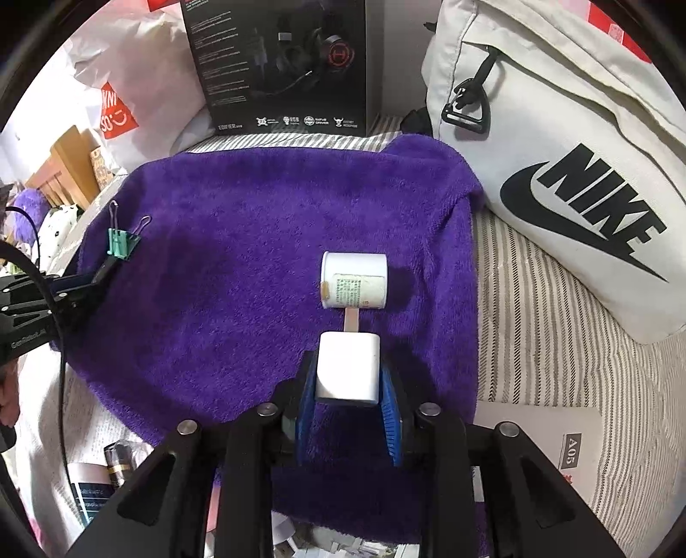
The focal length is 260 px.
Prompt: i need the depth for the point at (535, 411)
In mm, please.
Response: 107 millimeters.

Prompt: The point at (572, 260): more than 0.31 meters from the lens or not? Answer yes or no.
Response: No.

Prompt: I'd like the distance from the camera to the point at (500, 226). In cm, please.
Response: 18.0 centimeters.

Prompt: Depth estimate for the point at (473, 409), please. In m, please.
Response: 0.086 meters.

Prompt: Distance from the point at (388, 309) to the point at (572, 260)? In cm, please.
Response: 14.3 centimeters.

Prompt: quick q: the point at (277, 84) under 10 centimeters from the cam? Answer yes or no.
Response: No.

